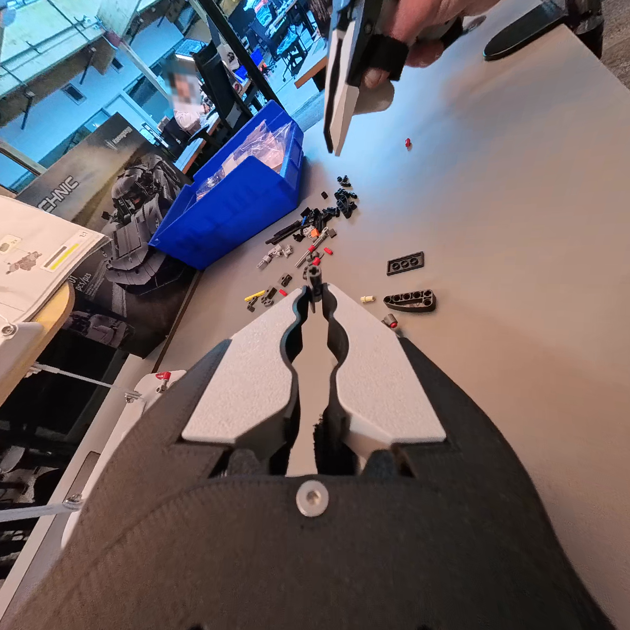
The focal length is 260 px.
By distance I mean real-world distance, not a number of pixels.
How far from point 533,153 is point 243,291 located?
351 millimetres

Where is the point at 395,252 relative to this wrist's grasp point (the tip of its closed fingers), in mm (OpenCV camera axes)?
(77, -44, 100)

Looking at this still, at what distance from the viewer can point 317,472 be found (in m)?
0.188

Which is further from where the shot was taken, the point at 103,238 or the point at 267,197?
the point at 267,197

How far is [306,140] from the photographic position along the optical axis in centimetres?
57.2

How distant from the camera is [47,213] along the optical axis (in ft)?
1.052

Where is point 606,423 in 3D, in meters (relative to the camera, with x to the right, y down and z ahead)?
(0.133, 0.049, 0.120)

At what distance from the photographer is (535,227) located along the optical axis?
184 millimetres

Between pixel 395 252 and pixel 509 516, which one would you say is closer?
pixel 509 516

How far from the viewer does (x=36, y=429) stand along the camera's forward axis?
863 millimetres

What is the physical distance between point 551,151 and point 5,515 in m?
0.607

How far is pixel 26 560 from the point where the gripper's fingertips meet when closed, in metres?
0.598

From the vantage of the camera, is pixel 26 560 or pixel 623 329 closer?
pixel 623 329

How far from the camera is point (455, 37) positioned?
25.8 centimetres

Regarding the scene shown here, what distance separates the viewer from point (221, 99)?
196.1 cm

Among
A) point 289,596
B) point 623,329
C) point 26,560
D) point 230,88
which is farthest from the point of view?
point 230,88

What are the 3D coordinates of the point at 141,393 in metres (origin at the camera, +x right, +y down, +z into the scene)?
(-0.275, 0.124, 0.419)

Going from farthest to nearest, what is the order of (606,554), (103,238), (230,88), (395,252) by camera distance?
(230,88), (103,238), (395,252), (606,554)

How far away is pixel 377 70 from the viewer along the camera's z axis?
23.9 centimetres

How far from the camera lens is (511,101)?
0.259 metres

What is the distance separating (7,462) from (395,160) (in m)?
1.512

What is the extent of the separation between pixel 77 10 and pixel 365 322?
797.3 cm

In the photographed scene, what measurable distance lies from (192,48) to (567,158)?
11.001 ft

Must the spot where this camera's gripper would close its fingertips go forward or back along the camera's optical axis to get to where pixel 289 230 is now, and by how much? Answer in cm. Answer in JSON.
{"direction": "forward", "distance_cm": 24.1}

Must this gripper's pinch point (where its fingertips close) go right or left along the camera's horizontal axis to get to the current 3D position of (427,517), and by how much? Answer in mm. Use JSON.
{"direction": "right", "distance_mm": 20}

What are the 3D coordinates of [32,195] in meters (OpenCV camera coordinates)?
(-0.404, -0.171, 0.378)

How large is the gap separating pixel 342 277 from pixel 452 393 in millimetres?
214
